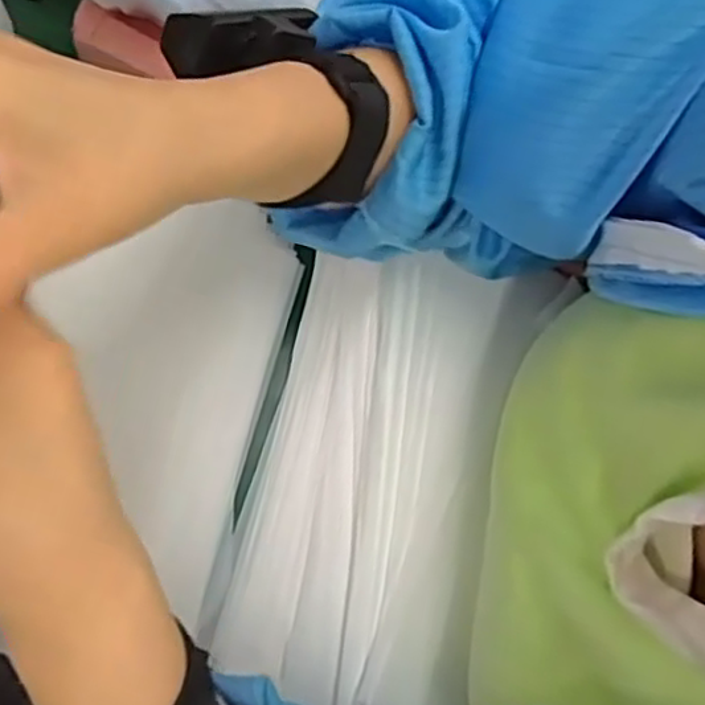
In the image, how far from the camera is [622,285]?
31.2cm

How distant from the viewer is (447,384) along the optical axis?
1.367ft

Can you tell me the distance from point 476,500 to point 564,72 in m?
0.204

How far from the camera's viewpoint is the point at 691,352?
0.279m

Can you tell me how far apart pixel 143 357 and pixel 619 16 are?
0.841 ft

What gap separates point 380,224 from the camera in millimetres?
328

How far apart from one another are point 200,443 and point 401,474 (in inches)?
3.84

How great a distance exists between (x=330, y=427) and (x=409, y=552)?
0.216 ft

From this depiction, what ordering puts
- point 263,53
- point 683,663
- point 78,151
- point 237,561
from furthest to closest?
point 237,561 > point 263,53 > point 683,663 > point 78,151

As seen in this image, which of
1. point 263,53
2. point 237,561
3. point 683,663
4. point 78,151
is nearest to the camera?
point 78,151

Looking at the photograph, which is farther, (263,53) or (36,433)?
(263,53)

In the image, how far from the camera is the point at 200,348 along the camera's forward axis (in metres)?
0.413

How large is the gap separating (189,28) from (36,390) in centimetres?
16.5

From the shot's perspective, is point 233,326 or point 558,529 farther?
point 233,326

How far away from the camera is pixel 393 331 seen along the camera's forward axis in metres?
0.417

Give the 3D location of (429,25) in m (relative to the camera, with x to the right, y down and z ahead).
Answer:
(0.031, -0.135, 0.329)

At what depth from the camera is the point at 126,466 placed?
0.389m

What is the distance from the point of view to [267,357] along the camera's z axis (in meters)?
0.423

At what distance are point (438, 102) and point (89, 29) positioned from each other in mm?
225

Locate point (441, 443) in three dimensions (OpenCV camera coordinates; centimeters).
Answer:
(3.8, 4.1, 41.5)

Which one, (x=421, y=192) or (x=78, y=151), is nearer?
(x=78, y=151)

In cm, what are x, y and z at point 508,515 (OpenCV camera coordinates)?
(5.6, 6.0, 34.7)

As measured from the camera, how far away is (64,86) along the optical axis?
0.209m
